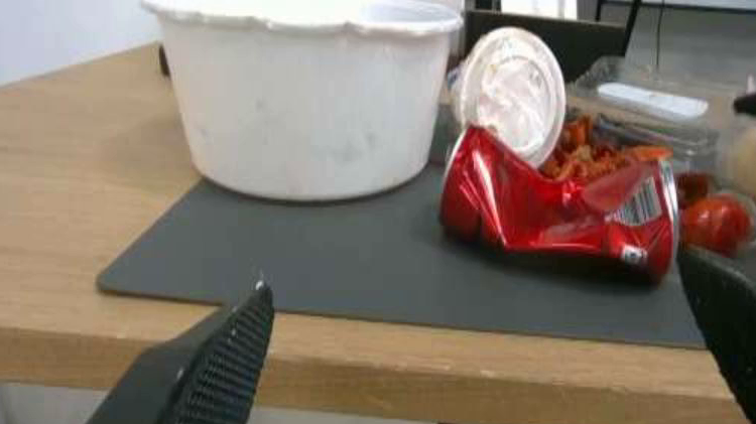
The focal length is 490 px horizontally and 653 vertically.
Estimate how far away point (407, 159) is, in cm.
37.1
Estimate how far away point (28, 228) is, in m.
0.289
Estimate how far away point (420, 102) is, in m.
0.361
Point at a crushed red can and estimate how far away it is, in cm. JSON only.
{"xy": [621, 217], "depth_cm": 28.1}
